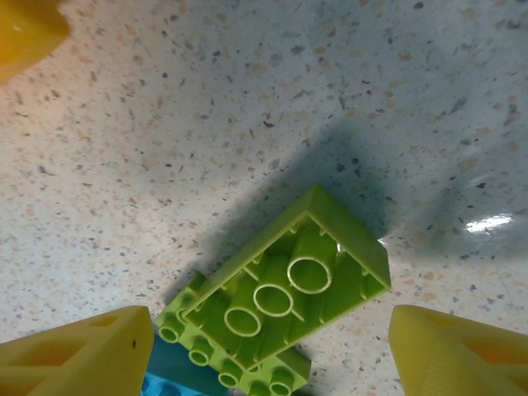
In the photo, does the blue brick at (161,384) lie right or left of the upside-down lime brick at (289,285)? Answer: left
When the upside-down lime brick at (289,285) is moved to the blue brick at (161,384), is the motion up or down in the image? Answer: down
